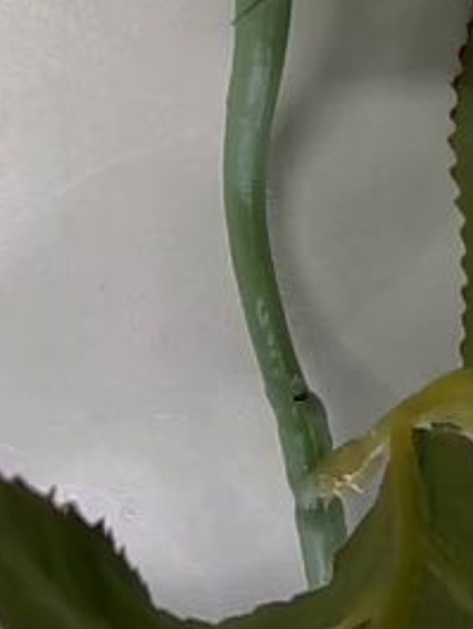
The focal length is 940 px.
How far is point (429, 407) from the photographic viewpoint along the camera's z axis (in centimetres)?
7.4

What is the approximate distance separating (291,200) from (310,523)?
0.041m

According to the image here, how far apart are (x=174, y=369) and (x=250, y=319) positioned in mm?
12

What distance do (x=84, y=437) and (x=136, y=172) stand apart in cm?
3.6

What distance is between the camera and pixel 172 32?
9.7 centimetres

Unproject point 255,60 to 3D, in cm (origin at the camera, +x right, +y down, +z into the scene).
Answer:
(0.2, -2.7, 9.7)

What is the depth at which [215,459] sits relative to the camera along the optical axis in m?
0.122

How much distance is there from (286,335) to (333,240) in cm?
1.3

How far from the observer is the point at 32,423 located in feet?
0.397

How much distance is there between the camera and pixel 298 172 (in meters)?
0.104

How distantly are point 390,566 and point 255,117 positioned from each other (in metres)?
0.050

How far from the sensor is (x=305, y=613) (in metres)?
0.074

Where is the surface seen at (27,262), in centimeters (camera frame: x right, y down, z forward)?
(-2.5, -0.6, 11.0)

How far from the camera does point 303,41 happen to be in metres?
0.097

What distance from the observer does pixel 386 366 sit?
0.115 meters

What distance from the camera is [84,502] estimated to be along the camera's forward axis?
0.414 ft

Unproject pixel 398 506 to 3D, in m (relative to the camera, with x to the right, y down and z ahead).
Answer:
(0.012, 0.014, 0.073)
